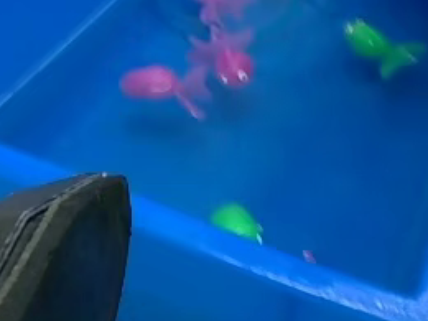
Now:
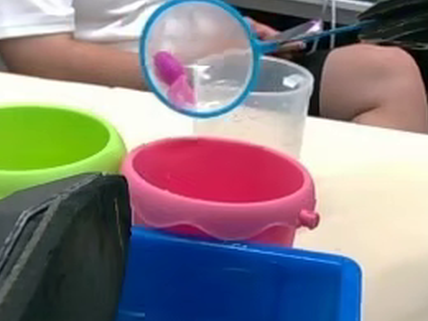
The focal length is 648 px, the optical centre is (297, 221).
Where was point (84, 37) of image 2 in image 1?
out of view
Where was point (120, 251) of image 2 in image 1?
on the gripper
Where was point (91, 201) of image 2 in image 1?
on the gripper
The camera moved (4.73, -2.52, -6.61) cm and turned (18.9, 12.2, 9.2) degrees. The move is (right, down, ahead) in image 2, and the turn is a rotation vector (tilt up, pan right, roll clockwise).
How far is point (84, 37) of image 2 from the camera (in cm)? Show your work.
Same point in image 1: out of view, so can't triangulate
Depth by eye ≈ 87.0 cm
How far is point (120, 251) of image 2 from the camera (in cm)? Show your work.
Same point in image 1: it moves with the camera, so can't triangulate
Depth by eye ≈ 9.5 cm
